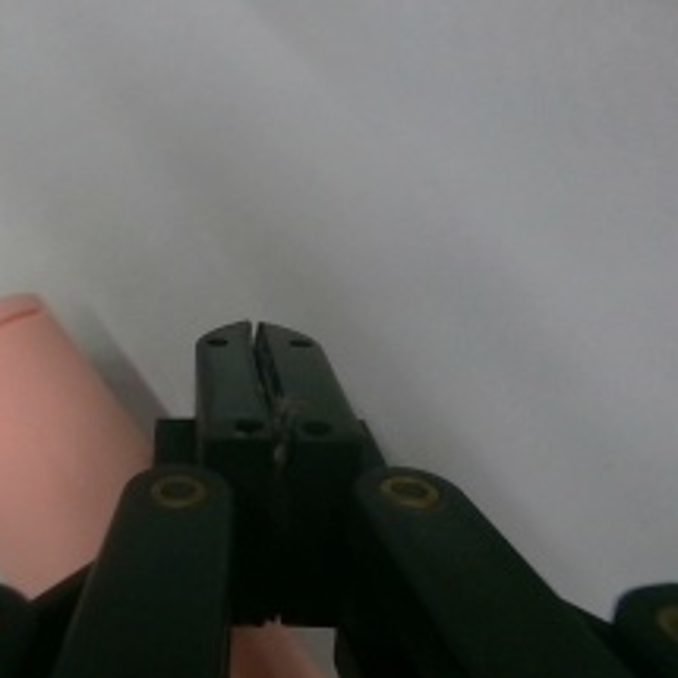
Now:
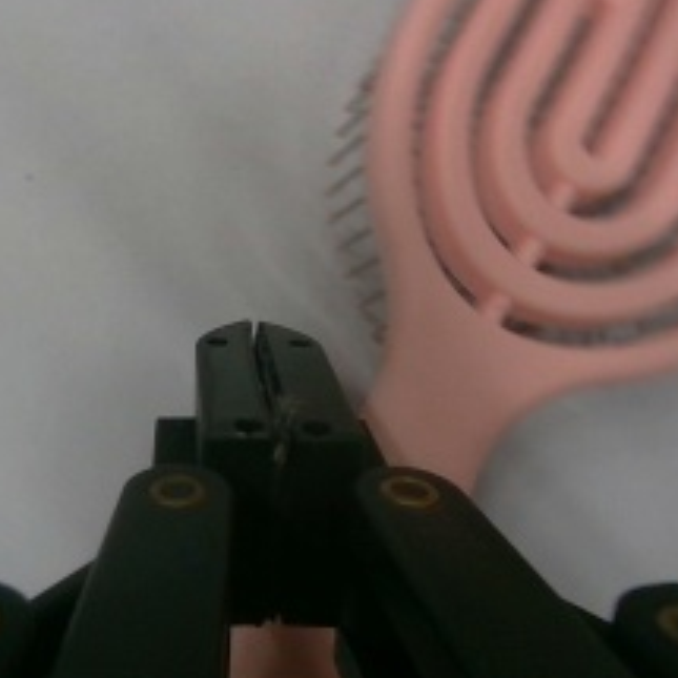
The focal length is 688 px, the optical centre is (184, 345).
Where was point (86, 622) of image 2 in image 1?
on the gripper
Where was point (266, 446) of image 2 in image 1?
on the gripper
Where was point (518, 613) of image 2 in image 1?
on the gripper
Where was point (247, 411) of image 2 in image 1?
on the gripper
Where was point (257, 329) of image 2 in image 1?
on the gripper
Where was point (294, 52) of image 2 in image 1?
hidden
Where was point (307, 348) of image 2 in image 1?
on the gripper
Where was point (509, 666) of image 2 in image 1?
on the gripper
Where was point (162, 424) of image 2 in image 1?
on the gripper
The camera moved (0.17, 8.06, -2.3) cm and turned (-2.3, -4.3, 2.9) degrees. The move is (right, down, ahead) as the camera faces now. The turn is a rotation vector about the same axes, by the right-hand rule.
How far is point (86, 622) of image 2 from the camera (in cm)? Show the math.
Match in image 1: it moves with the camera, so can't triangulate
Depth by eye ≈ 5.4 cm
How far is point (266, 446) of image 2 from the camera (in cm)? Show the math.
Match in image 1: it moves with the camera, so can't triangulate
Depth by eye ≈ 7.8 cm
